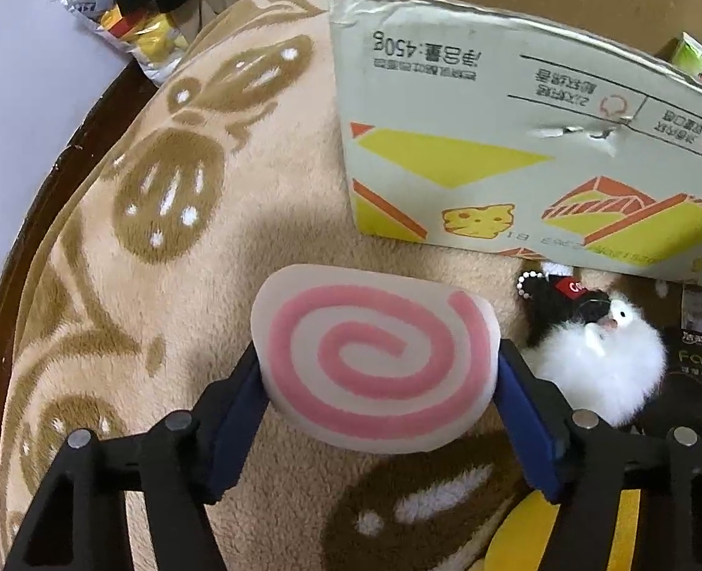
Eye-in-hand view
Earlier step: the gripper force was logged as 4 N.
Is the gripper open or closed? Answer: Partly open, around an object
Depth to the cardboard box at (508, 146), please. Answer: roughly 3.7 in
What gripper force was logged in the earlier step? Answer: The gripper force was logged as 4 N.
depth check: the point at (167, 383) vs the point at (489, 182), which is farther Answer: the point at (167, 383)
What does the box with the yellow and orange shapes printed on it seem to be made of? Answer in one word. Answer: Cardboard
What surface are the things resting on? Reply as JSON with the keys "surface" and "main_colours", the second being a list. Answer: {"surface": "fuzzy patterned blanket", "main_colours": ["beige", "brown"]}
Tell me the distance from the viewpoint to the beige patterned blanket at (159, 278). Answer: roughly 7.4 in
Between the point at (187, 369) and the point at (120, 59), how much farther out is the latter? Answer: roughly 23.8 in
